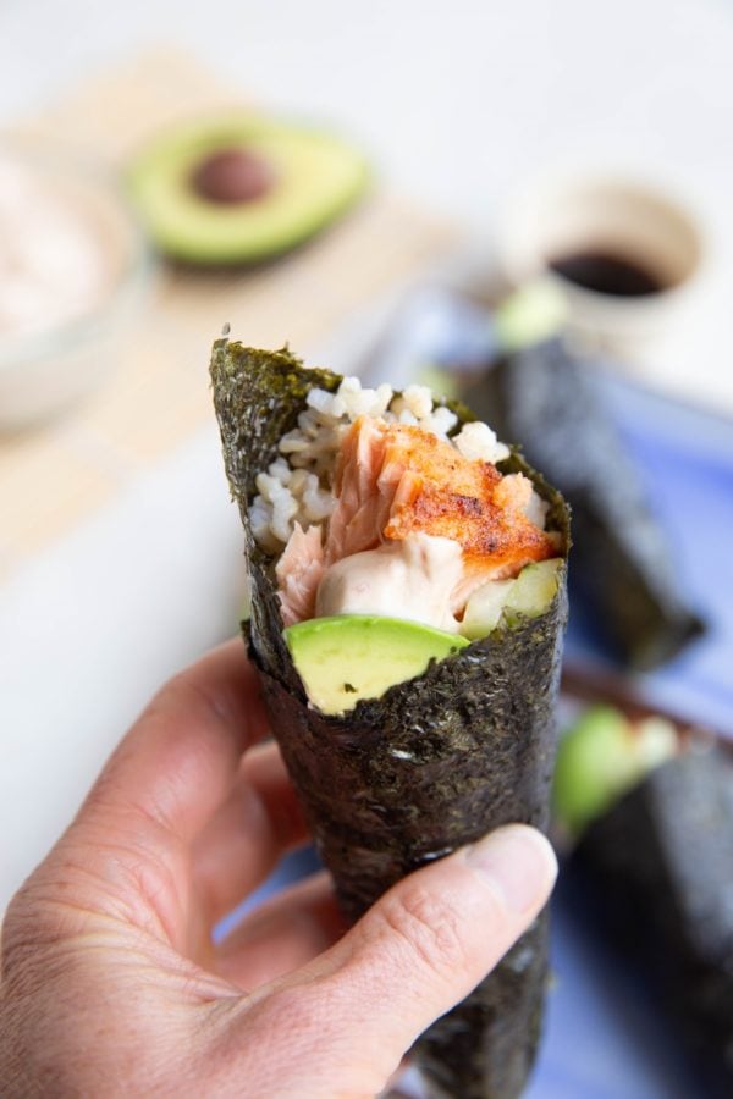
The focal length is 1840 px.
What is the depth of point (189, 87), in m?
0.79
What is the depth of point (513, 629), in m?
0.36
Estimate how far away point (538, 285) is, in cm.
66.7
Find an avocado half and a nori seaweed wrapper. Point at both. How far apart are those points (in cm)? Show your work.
Avocado half: at (242, 187), depth ~ 70.0 cm
Nori seaweed wrapper: at (595, 498), depth ~ 59.4 cm
Offset in the image plane ~ 17.2 cm
Depth offset = 70.0 - 59.4 = 10.6 cm
Straight-line distance = sqrt(offset in the image plane**2 + depth offset**2) = sqrt(17.2**2 + 10.6**2) = 20.2 cm
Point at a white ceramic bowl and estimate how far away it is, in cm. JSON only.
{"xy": [612, 233], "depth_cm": 69.5}
